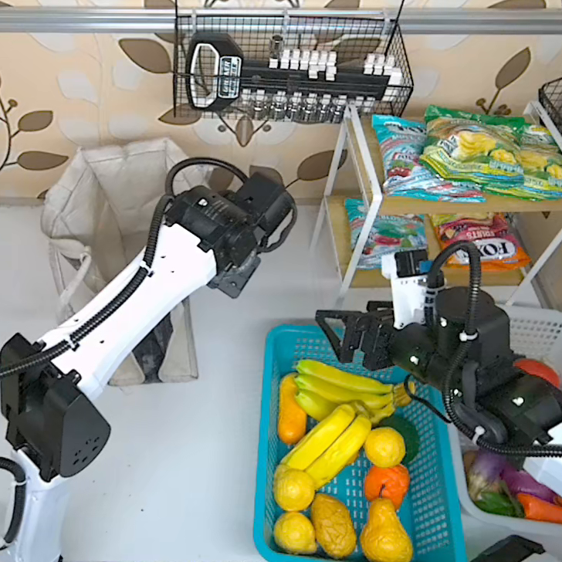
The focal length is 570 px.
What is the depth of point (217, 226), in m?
0.558
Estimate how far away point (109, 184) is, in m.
0.977
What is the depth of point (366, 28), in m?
0.925
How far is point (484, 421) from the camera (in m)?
0.550
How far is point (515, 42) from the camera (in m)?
0.982
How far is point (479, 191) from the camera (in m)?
0.753
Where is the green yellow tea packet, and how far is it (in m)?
(462, 146), 0.757 m
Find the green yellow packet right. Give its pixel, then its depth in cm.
(547, 172), 76.2 cm
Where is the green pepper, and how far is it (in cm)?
(499, 501), 77.5 cm
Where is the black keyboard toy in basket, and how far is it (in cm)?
(296, 80), 84.5 cm
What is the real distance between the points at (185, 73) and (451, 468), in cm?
67.0
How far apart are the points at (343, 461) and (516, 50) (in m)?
0.764
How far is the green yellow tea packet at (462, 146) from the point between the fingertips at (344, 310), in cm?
26.8
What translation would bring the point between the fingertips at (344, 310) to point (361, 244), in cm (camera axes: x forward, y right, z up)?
4.0, 3.4, 9.1
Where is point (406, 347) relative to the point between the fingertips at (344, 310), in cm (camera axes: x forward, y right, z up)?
-11.2, 4.4, -3.2
